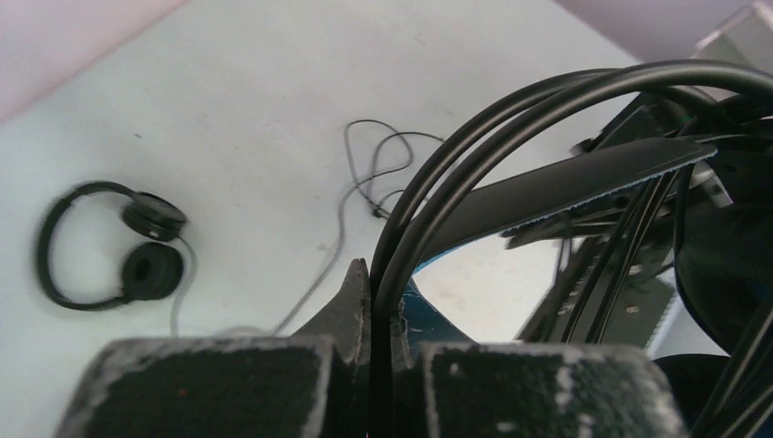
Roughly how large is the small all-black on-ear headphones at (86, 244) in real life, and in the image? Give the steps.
Actual span ≈ 17.3 cm
Edges: (36, 242), (176, 250)
Span in the image = √((176 − 36)² + (250 − 242)²) = 140 px
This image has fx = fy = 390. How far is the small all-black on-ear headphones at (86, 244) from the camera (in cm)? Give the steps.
Distance from the camera = focal length × actual span / span in the image = 390 × 17.3 / 140 = 48.2 cm
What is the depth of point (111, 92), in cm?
55.4
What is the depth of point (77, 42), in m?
0.533
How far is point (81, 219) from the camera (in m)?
0.496
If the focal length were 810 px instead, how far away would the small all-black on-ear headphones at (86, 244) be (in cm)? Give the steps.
Distance from the camera = focal length × actual span / span in the image = 810 × 17.3 / 140 = 100.1 cm
